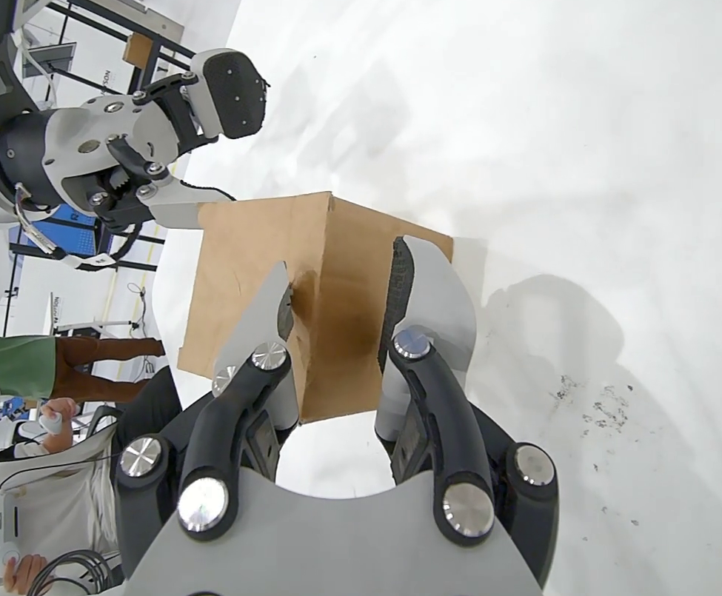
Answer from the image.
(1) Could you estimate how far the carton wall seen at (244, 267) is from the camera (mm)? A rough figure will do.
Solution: 138 mm
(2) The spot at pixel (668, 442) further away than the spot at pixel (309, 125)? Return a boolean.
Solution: false
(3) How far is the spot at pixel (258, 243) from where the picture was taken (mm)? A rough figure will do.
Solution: 134 mm
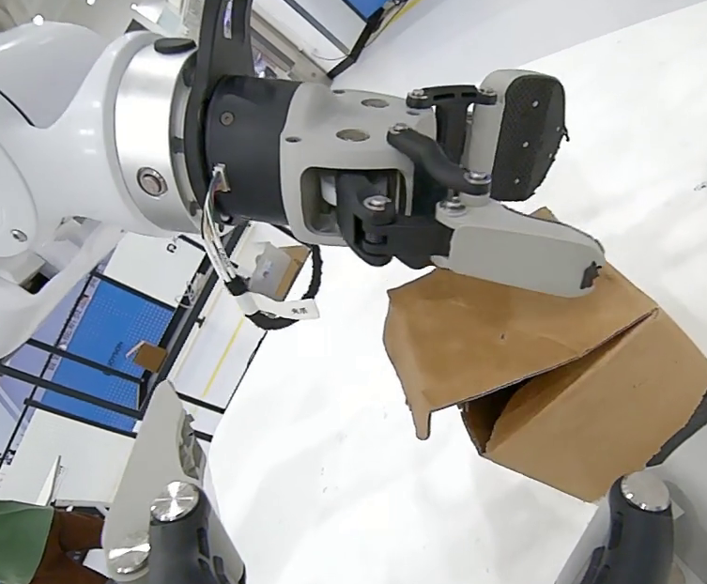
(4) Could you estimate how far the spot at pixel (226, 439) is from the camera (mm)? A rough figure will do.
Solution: 661 mm
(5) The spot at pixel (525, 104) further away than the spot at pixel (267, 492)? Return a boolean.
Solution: false
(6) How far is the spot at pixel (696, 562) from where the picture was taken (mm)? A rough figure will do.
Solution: 65 mm
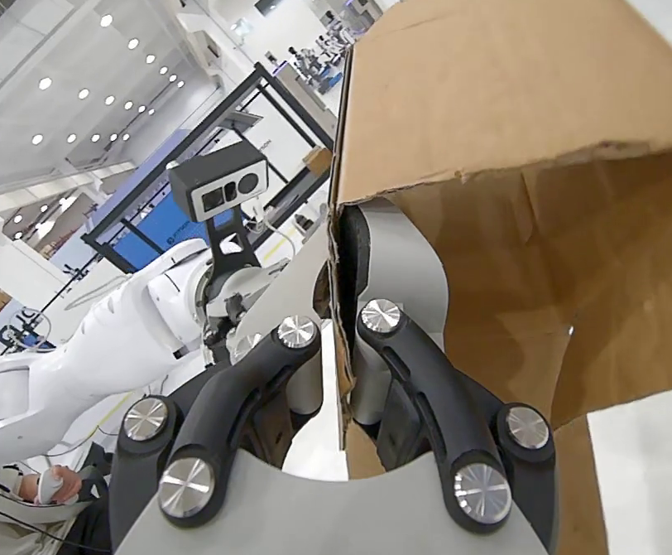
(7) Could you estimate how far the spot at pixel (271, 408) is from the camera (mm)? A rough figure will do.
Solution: 81 mm
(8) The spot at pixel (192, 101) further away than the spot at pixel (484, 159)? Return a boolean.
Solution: true
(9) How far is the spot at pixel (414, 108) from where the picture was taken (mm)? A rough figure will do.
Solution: 103 mm
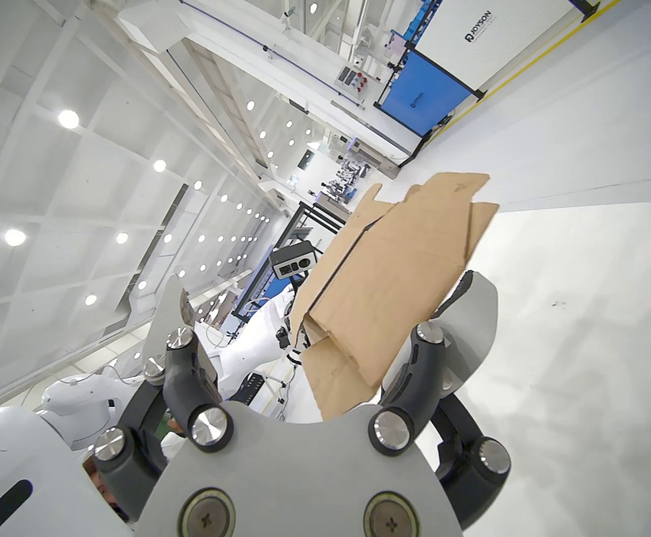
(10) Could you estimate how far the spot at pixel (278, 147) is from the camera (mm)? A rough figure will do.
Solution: 5874 mm
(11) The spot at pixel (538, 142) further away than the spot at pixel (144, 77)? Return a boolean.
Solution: false
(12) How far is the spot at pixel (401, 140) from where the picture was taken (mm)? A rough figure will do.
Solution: 3665 mm
